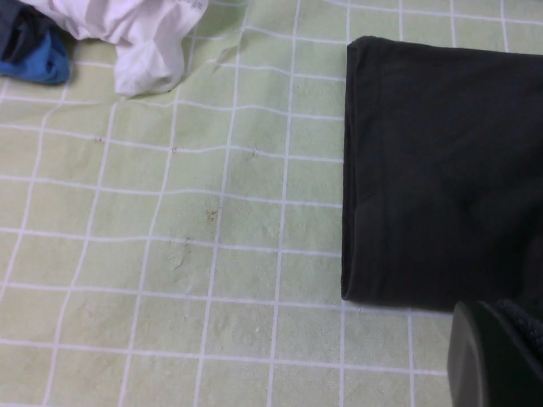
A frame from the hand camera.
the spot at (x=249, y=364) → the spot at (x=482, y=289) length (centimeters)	17.2
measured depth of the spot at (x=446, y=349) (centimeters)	35.1
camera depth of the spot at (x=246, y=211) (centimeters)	38.7
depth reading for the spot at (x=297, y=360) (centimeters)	34.7
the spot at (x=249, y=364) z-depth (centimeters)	34.6
